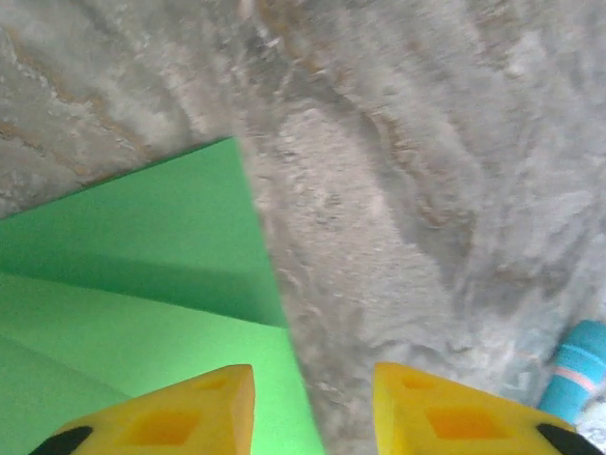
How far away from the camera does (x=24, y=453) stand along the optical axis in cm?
11.3

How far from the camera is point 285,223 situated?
0.16m

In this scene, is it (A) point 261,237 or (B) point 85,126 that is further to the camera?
(A) point 261,237

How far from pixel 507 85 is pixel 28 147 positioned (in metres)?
0.25

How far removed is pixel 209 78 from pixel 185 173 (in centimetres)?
3.0

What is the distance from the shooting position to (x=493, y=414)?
66mm

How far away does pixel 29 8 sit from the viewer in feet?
0.31

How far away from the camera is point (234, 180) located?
0.14 metres

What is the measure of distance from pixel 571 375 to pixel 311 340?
0.36 meters

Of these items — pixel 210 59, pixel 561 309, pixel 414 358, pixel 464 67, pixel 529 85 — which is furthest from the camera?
pixel 561 309

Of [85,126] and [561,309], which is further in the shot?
[561,309]

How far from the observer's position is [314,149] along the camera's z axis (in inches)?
6.25

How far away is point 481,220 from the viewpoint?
0.853ft

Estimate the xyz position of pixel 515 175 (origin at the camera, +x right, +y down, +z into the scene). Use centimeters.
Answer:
(14.7, -3.6, 27.9)

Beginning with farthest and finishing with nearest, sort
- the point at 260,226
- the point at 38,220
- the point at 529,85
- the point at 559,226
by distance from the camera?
1. the point at 559,226
2. the point at 529,85
3. the point at 260,226
4. the point at 38,220

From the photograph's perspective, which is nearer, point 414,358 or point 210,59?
point 210,59

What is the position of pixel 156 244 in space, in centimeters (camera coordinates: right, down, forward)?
(-4.5, 0.5, 12.6)

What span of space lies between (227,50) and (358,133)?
6.7 centimetres

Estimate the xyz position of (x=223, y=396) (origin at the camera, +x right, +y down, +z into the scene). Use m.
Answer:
(-0.014, 0.030, 0.073)

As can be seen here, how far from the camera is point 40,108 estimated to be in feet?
0.33

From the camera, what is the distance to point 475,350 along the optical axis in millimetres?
297

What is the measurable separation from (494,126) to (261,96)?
17.0 centimetres

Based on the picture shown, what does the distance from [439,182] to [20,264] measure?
7.49 inches
